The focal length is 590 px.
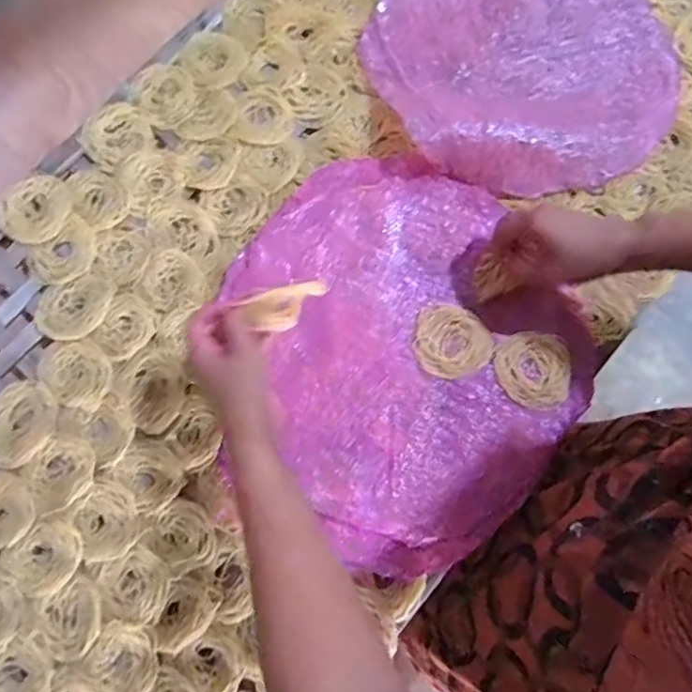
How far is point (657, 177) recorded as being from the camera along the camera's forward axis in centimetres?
64.9

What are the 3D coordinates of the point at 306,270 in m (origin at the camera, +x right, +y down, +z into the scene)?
(-0.041, -0.080, 0.618)

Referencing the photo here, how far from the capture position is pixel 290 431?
59.1 cm

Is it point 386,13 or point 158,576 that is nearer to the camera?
point 158,576

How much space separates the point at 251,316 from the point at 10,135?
422 millimetres

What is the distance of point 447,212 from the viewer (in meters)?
0.636

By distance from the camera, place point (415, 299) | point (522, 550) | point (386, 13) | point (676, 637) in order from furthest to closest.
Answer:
point (386, 13), point (415, 299), point (522, 550), point (676, 637)

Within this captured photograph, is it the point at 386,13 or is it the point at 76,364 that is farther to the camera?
the point at 386,13

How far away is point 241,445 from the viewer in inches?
18.25

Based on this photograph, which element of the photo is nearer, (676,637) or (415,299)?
(676,637)

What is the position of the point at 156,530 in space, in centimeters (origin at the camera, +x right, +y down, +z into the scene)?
(-18.4, 17.7, 59.2)

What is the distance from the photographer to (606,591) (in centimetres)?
40.7

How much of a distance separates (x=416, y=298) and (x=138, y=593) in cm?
39.6

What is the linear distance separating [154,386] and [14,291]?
19.3 cm

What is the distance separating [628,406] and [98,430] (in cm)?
119.5

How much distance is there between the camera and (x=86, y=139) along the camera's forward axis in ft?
2.177

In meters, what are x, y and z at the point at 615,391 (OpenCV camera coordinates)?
(0.639, 0.103, 1.393)

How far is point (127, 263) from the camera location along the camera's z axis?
641 millimetres

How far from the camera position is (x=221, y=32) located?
2.265ft

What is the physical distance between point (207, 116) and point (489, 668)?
63.7 cm

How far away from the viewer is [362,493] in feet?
1.904

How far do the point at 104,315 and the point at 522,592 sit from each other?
0.487 metres

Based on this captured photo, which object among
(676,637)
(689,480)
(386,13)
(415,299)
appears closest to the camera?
(676,637)
